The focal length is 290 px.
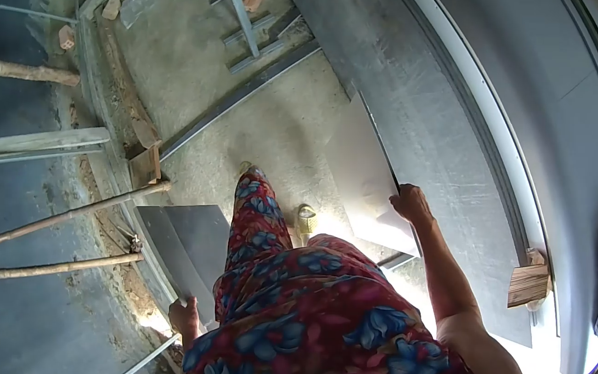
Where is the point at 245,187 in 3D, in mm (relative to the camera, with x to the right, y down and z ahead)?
(-130, 2, 688)

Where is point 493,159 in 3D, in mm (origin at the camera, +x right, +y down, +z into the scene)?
(554, -66, 669)

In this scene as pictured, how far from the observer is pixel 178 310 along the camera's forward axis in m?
0.55

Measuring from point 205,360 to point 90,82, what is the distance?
1478 millimetres

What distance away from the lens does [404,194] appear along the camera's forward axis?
550mm

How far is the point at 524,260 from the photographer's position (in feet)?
2.19

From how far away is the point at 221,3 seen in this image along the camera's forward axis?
1.17 m

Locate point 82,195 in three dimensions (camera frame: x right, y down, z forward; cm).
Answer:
(-123.1, 8.5, 127.6)

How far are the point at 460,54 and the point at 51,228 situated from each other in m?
1.79

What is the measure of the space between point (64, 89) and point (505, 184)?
87.68 inches

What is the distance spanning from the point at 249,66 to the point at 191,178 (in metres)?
0.59

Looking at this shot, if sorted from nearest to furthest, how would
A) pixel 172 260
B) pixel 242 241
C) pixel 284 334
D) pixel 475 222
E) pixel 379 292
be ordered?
pixel 284 334
pixel 379 292
pixel 242 241
pixel 172 260
pixel 475 222

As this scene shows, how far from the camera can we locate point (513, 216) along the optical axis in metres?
0.67

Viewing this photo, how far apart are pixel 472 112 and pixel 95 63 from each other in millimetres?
1750

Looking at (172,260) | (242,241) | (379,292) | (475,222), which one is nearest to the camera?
(379,292)

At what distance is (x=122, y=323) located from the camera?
1.14 meters

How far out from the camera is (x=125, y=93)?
3.820ft

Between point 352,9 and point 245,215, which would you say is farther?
point 352,9

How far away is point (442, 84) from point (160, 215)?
0.87 m

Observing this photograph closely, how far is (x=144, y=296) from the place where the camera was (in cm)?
132.7

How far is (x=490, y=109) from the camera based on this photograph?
2.054 ft

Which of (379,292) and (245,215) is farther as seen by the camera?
(245,215)
